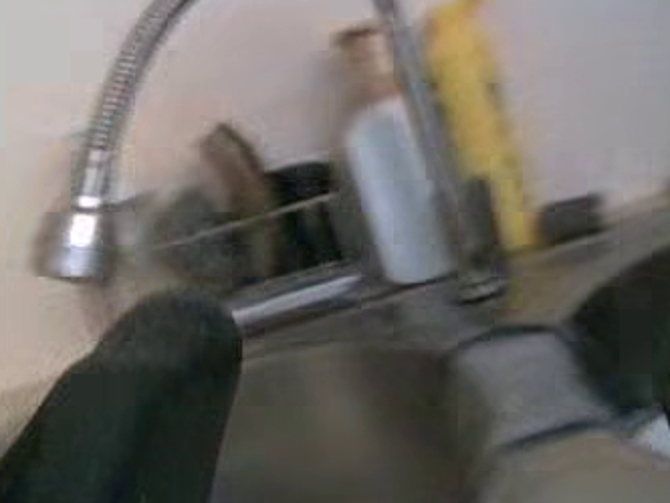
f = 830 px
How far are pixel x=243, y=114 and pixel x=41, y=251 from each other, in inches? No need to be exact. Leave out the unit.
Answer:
10
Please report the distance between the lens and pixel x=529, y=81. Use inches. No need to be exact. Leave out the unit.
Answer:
24
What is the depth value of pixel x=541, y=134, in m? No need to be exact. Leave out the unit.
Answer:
0.61
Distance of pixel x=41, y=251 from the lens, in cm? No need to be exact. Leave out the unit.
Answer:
39
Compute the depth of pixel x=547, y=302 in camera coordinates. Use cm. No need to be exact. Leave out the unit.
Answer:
48
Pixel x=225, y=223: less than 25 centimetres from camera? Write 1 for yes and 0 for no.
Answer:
0
